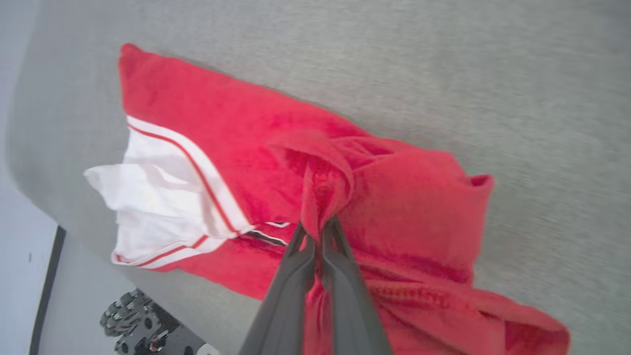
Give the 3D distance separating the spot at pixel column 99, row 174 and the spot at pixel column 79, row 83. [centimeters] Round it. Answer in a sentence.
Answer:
The estimated distance from the spot at pixel column 79, row 83 to the spot at pixel column 99, row 174 is 19 centimeters.
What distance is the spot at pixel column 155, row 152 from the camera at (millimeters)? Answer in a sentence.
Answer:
The distance between the lens and the spot at pixel column 155, row 152 is 215 millimeters.
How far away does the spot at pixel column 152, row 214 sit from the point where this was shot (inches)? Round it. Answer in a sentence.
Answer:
The spot at pixel column 152, row 214 lies at roughly 8 inches from the camera.
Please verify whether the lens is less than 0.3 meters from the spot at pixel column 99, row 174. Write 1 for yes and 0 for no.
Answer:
1
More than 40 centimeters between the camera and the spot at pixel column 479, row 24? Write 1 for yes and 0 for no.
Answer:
0
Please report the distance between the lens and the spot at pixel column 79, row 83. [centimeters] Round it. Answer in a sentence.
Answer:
In this image, the depth of the spot at pixel column 79, row 83 is roughly 31 centimeters.
